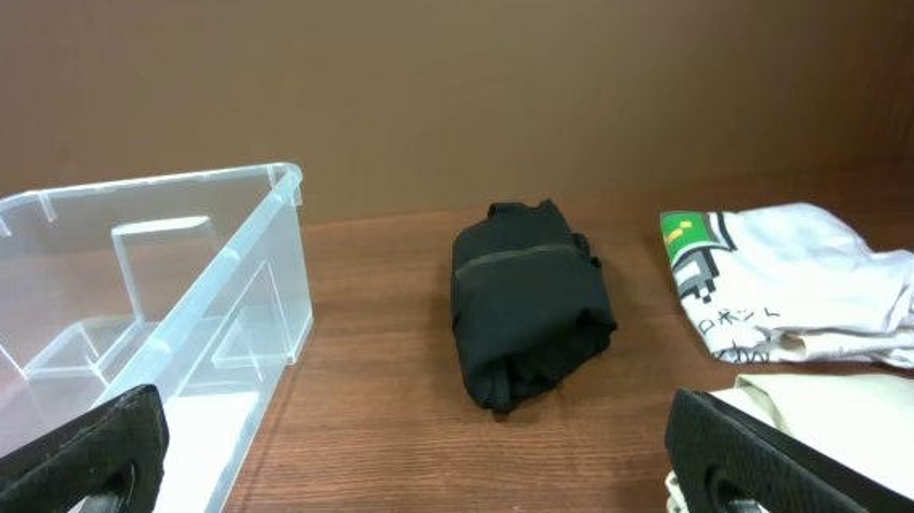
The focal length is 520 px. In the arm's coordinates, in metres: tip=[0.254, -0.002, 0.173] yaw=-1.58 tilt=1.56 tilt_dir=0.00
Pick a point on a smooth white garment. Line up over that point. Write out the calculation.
Smooth white garment: at (869, 417)
Where the gripper would land: below the picture
Gap right in the picture ~ 0.177 m
Gap up in the picture ~ 0.099 m
Picture right, in the arm's axes = (cos(yaw), sin(yaw)) = (cos(-1.58), sin(-1.58)) = (-0.009, -1.000)
Picture up, in the arm's axes = (-sin(yaw), cos(yaw)) = (1.000, -0.009)
Move = gap right * picture right + gap up * picture up = 0.177 * (-0.009, -1.000) + 0.099 * (1.000, -0.009) = (0.097, -0.178) m
Goal = tip + move = (0.254, -0.002) + (0.097, -0.178) = (0.351, -0.180) m
Length of the move = sqrt(0.097**2 + (-0.178)**2) = 0.203 m
Already lined up (within 0.02 m)? 0.203 >= 0.02, so no
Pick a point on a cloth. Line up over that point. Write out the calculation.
Cloth: at (533, 317)
Where the gripper would land: below the picture
Gap right in the picture ~ 0.046 m
Gap up in the picture ~ 0.194 m
Picture right, in the arm's axes = (cos(yaw), sin(yaw)) = (cos(-1.58), sin(-1.58)) = (-0.009, -1.000)
Picture up, in the arm's axes = (-sin(yaw), cos(yaw)) = (1.000, -0.009)
Move = gap right * picture right + gap up * picture up = 0.046 * (-0.009, -1.000) + 0.194 * (1.000, -0.009) = (0.194, -0.048) m
Goal = tip + move = (0.254, -0.002) + (0.194, -0.048) = (0.448, -0.050) m
Length of the move = sqrt(0.194**2 + (-0.048)**2) = 0.200 m
Already lined up (within 0.02 m)? 0.200 >= 0.02, so no
